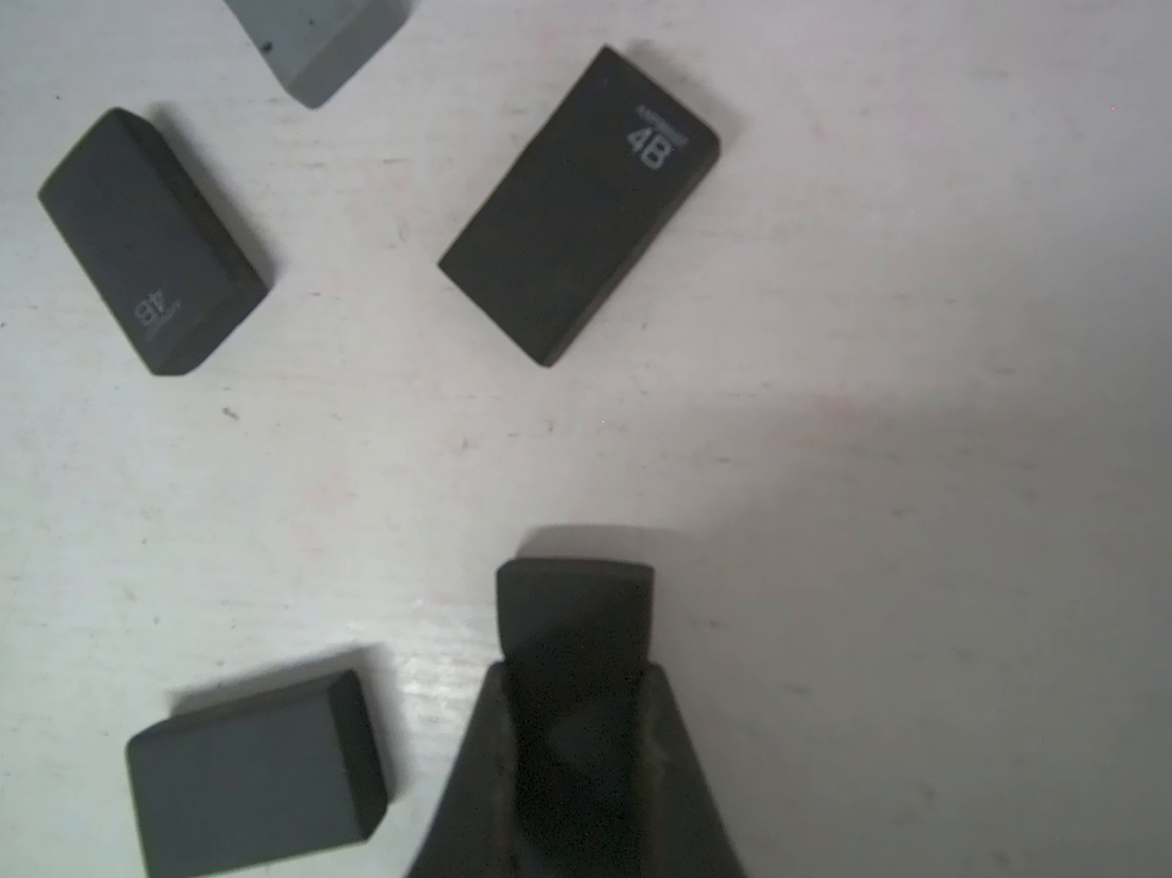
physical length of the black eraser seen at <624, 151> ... 4.2 centimetres.
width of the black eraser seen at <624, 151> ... 2.4 centimetres.
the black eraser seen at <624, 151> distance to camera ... 8.8 centimetres.
